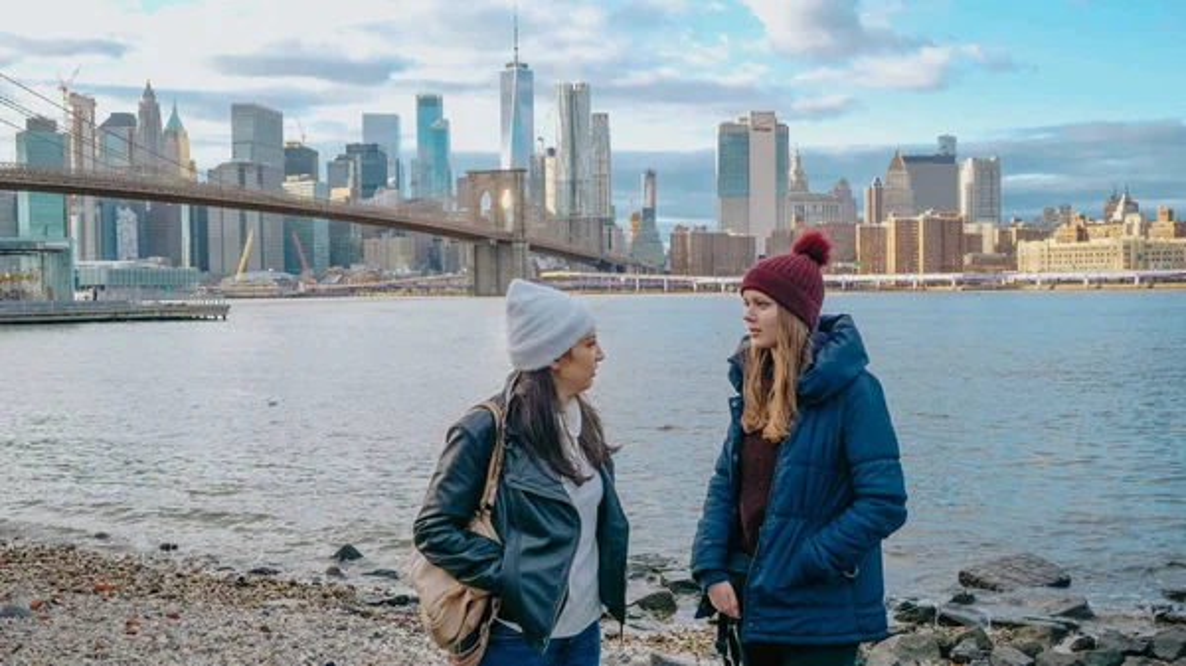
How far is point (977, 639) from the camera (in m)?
6.027
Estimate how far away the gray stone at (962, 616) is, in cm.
688.5
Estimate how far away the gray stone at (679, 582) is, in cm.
768.0
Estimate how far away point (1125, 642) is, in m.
6.133
